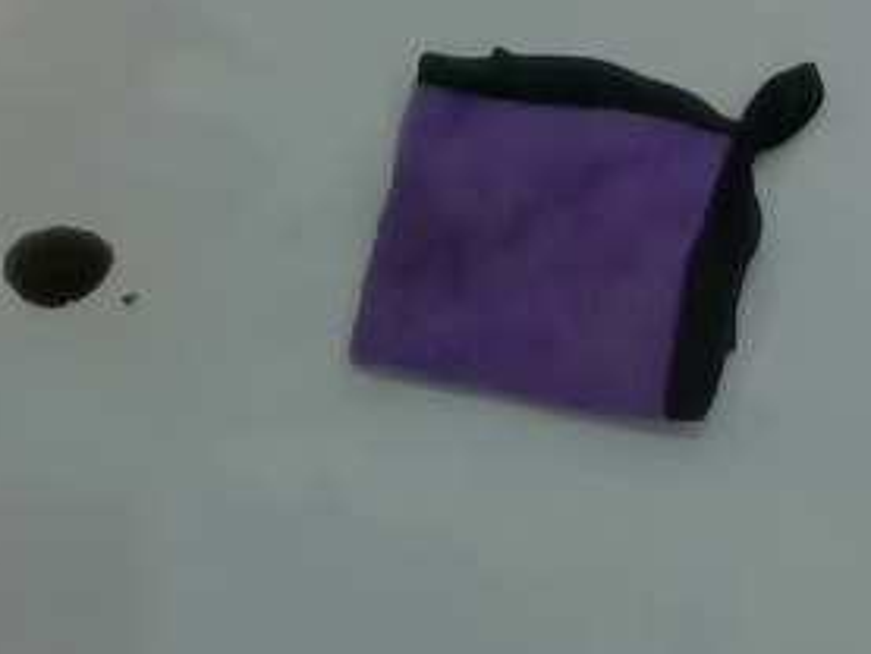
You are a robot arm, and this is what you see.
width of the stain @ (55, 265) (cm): 3
